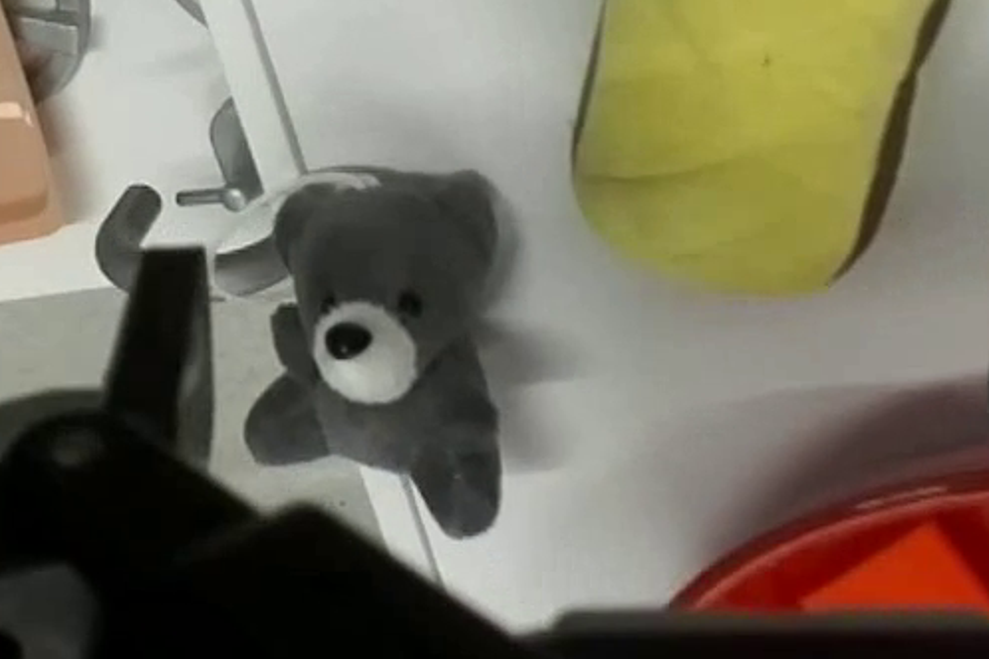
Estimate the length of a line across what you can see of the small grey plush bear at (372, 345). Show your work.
Real size ≈ 5.7 cm
Opposite edges: (372, 169), (372, 467)
Size in the image = 467 - 169 = 298 px
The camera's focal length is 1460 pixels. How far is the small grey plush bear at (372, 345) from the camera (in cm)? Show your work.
Depth = focal length × real size / size in the image = 1460 × 5.7 / 298 = 27.9 cm
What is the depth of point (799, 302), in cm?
27.3
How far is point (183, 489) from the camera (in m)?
0.111
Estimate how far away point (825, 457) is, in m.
0.286
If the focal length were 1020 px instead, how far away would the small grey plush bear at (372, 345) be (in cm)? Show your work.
Depth = focal length × real size / size in the image = 1020 × 5.7 / 298 = 19.5 cm
